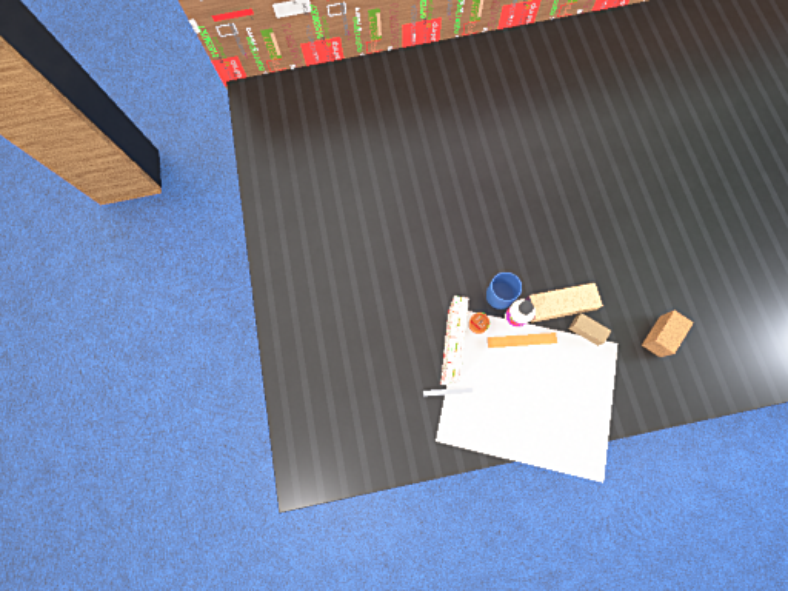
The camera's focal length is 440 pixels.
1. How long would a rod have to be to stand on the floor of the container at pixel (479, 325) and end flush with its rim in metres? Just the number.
0.018
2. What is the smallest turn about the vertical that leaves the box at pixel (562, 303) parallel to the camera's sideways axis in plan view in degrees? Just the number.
11
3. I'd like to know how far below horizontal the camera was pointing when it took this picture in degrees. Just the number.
74
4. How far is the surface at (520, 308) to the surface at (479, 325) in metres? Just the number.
0.124
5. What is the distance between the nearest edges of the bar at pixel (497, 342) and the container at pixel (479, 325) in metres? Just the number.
0.013
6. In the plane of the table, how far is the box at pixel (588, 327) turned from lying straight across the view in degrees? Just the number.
34
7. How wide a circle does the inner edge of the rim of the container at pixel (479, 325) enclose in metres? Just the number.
0.044
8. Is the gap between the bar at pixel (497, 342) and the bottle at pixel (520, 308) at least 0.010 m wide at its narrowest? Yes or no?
yes
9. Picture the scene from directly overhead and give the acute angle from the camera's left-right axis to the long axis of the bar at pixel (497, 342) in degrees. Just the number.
4
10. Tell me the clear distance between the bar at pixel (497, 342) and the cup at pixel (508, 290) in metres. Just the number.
0.067
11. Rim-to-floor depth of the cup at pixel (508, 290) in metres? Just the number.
0.068
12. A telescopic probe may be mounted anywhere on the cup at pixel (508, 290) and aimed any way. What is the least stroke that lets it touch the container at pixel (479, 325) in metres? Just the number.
0.032
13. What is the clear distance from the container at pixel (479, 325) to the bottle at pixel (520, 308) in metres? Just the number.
0.039
